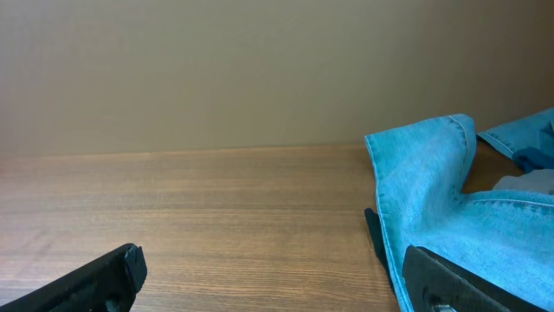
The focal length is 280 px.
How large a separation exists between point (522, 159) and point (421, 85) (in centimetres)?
20.3

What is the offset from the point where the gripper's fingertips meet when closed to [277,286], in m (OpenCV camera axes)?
(0.004, 0.106, 0.207)

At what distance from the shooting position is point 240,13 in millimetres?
505

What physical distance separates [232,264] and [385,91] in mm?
427

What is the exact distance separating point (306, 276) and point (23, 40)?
2.310 feet

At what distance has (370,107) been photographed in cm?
56.6

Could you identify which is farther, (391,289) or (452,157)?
(452,157)

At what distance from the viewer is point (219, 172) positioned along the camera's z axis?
0.542 metres

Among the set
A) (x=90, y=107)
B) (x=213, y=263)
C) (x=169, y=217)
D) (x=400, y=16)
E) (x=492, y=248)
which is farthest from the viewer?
(x=90, y=107)

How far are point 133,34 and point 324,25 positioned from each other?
36.3 cm

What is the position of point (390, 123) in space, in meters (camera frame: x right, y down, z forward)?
(0.240, -0.065, 0.577)

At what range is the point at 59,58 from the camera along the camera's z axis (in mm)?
576

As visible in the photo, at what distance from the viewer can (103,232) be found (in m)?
0.410

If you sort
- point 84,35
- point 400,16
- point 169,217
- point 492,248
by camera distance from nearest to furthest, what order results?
point 492,248
point 169,217
point 400,16
point 84,35

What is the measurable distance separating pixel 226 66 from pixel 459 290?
0.545 meters

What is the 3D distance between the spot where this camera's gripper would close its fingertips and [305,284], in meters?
0.233

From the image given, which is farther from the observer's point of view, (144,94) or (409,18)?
(144,94)

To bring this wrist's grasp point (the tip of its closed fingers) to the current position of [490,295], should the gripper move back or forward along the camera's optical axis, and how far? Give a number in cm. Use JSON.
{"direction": "back", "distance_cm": 3.4}

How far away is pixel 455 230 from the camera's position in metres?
0.311

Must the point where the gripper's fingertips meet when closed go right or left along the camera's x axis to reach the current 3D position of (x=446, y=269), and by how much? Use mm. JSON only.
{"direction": "right", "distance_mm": 46}

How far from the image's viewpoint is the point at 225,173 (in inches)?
21.13

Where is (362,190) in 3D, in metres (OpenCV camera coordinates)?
(0.141, 0.056, 0.448)

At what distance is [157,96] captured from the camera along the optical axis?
59.7cm

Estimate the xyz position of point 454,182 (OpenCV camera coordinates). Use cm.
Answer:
(23.8, 3.6, 36.9)

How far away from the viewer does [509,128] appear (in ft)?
1.666

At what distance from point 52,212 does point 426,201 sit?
0.574 meters

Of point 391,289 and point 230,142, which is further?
point 230,142
